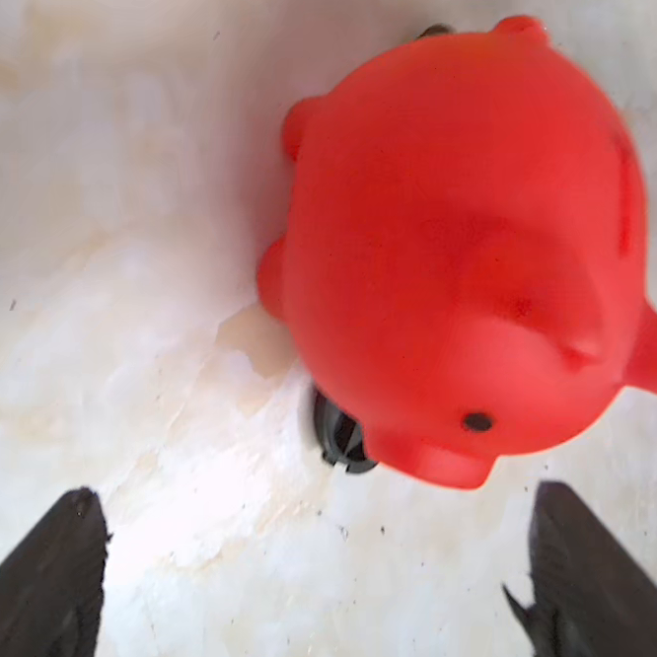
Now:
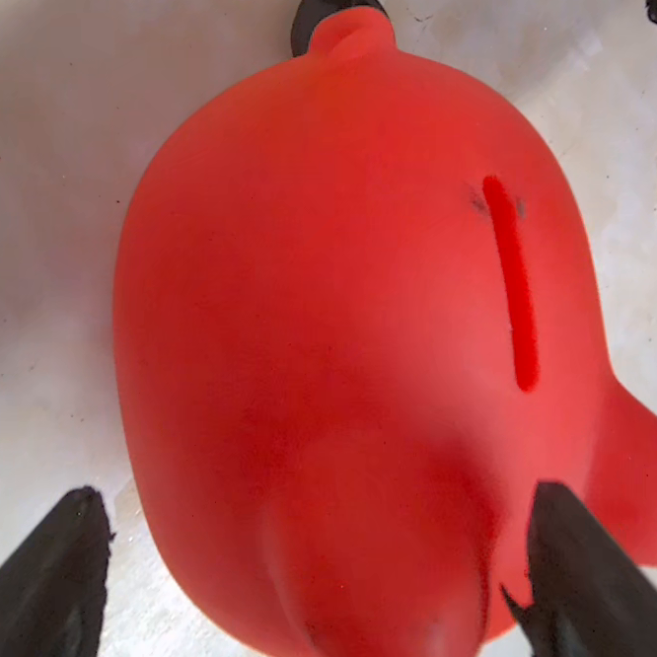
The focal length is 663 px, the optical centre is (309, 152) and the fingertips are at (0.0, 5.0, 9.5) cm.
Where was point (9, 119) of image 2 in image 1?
[231, 12]
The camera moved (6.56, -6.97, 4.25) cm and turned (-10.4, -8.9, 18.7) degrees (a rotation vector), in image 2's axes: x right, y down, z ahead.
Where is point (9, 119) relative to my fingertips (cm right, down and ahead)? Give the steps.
In image 1: (231, 12)
Lens distortion: small
Corrected for the turn = (231, 12) rotated by (10.4, 8.9, -18.7) degrees = (269, -98)
Parallax in x = 269 − 9 = 260 px
Pixels from centre = 269 − 309 = -40 px
Depth = (focal length × move right − pixels from centre × move ahead) ÷ parallax = (663 × 6.56 − (-40) × 4.25) ÷ 260 = (4349.28 − (-170)) ÷ 260 = 4519.28 ÷ 260 = 17.4 cm
Right of the camera = (x − centre x) × depth ÷ focal length = (9 − 309) × 17.4 ÷ 663 = -7.9 cm
Down from the camera = (y − centre y) × depth ÷ focal length = (119 − 152) × 17.4 ÷ 663 = -0.9 cm
From the fingertips = (right, down, depth) − fingertips = (-7.9, -0.9, 17.4) − (0.0, 5.0, 9.5) = (-7.9, -5.9, 7.9) cm
Would closing now pinch that exact spot? no
